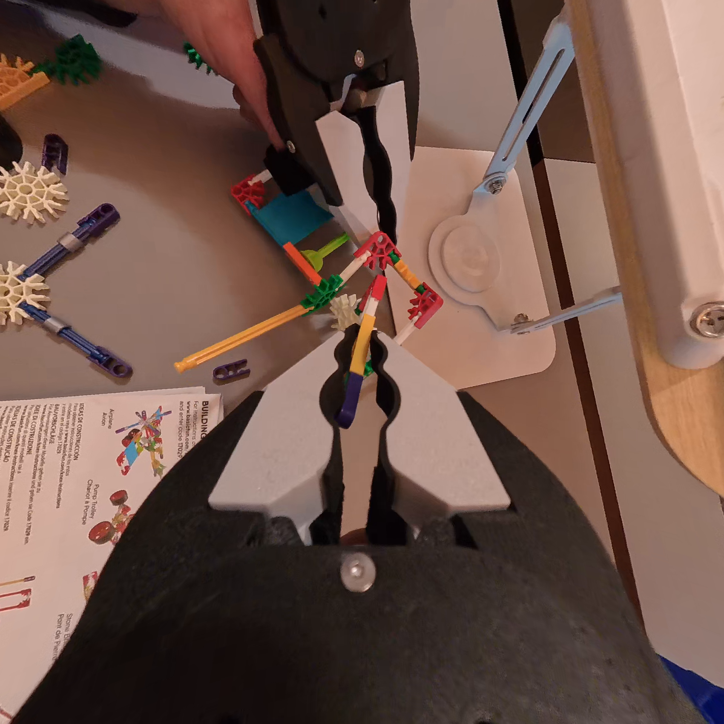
camera range to point x=238, y=48 ... 14.0cm
point x=592, y=137 z-depth ... 13.3cm
viewer distance to point x=159, y=259 ... 21.1cm
